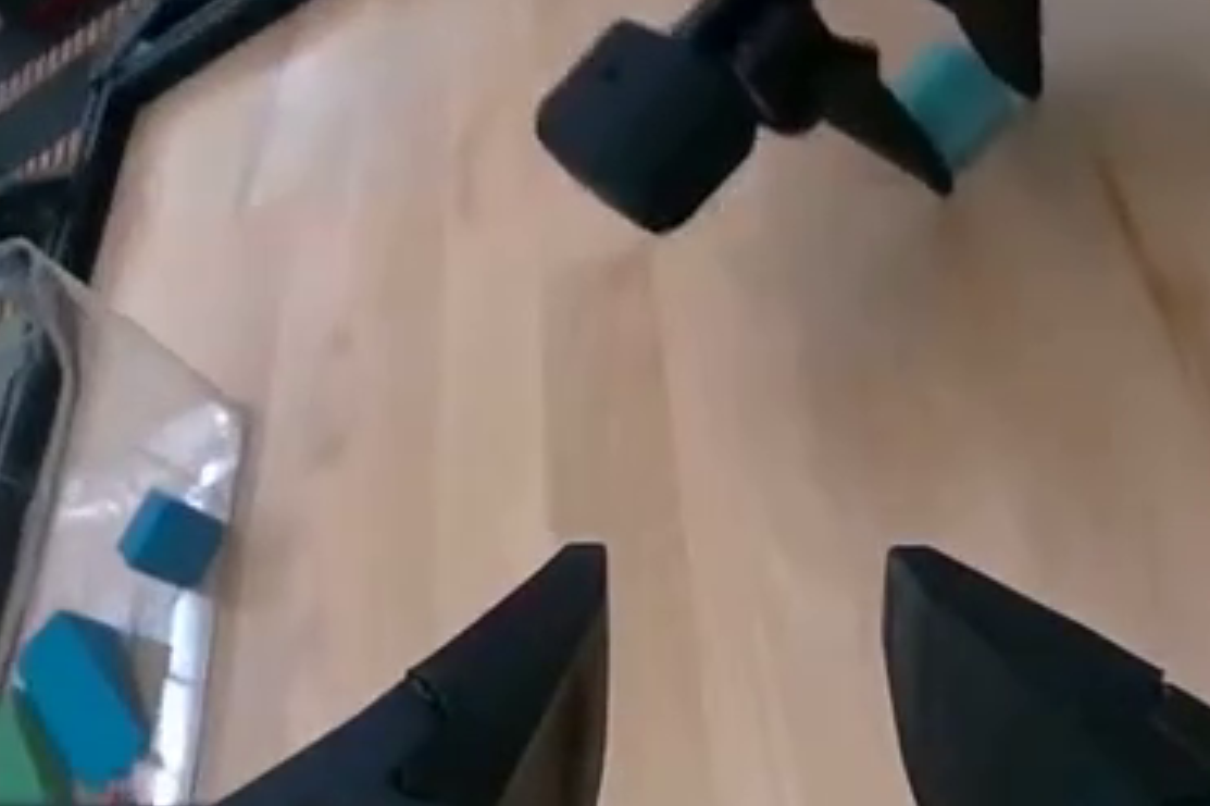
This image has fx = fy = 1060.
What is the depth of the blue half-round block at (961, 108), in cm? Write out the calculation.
True size: about 3.3 cm
Edge pixels: (914, 61), (990, 137)
Apparent size = sqrt((990 - 914)^2 + (137 - 61)^2) = 107 px
Depth = focal length * true size / apparent size = 1060 * 3.3 / 107 = 32.7 cm
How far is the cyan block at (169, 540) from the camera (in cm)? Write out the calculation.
True size: about 3.3 cm
Edge pixels: (133, 522), (211, 561)
Apparent size = sqrt((211 - 133)^2 + (561 - 522)^2) = 87 px
Depth = focal length * true size / apparent size = 1060 * 3.3 / 87 = 40.2 cm
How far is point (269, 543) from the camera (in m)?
0.41
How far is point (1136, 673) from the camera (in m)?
0.08
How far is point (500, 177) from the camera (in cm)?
43.6
